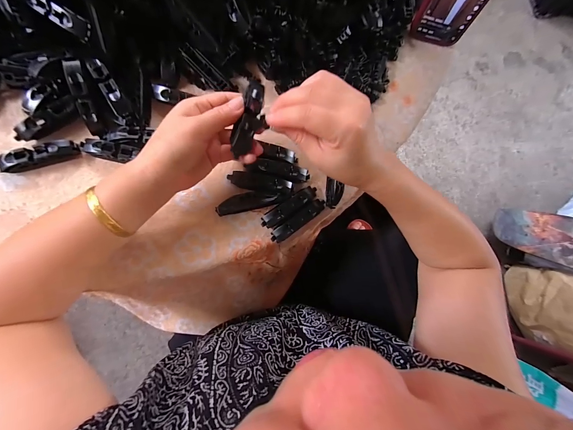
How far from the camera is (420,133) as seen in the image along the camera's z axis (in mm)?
1175

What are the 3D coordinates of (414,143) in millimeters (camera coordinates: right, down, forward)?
(589, -332, 1181)

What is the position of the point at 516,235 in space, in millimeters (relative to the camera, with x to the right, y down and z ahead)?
(1034, 92, 1154)

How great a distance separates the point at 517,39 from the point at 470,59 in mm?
210

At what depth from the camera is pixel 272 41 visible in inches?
12.00

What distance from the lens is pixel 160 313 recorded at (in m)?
0.386

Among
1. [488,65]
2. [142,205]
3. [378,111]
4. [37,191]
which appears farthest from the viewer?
[488,65]

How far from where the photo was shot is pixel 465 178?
1.194m

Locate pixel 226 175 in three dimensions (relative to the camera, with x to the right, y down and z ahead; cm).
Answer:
(-7.5, -4.8, 31.5)

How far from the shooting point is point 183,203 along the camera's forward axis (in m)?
0.305

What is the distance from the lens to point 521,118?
1160mm

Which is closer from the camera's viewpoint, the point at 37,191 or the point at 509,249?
the point at 37,191

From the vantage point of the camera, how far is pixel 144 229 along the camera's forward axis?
0.291 meters

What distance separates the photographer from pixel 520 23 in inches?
44.40

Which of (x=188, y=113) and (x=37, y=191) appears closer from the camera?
(x=188, y=113)

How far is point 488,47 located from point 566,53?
1.057 feet

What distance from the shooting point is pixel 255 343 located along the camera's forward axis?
0.961 feet

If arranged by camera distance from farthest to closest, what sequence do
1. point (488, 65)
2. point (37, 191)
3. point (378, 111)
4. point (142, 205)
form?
point (488, 65) → point (378, 111) → point (37, 191) → point (142, 205)

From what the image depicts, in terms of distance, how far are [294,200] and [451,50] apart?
0.333 metres

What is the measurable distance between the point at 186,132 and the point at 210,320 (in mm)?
289

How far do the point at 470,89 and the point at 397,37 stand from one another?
43.56 inches

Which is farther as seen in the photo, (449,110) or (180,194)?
(449,110)

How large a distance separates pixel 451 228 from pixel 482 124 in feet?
3.895
